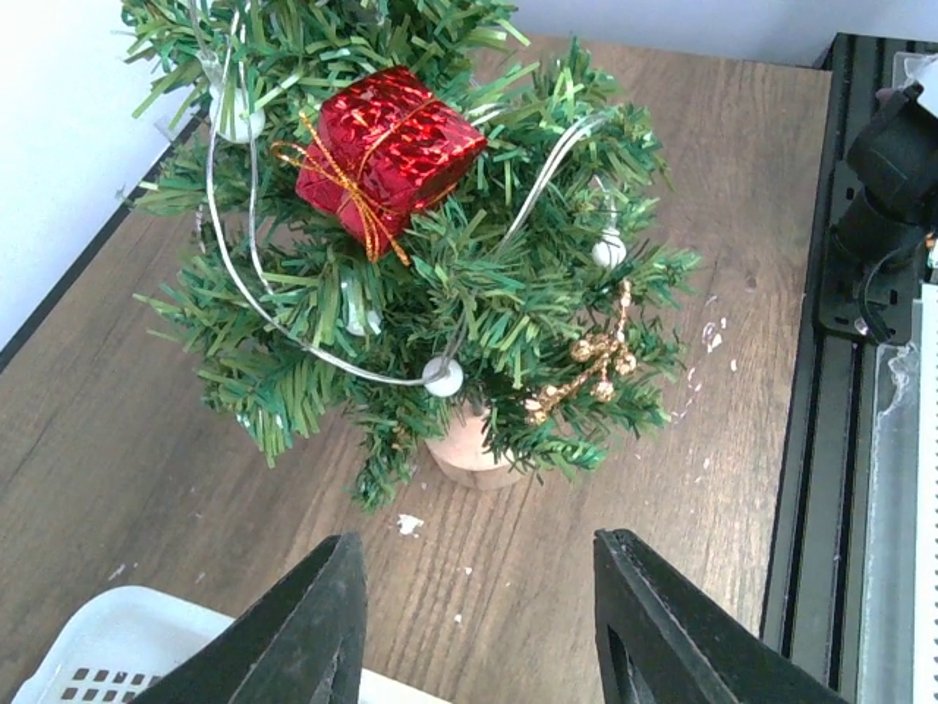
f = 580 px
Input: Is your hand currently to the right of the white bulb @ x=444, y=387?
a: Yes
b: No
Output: a
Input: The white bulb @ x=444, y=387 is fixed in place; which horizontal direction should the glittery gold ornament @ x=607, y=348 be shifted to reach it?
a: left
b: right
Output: a
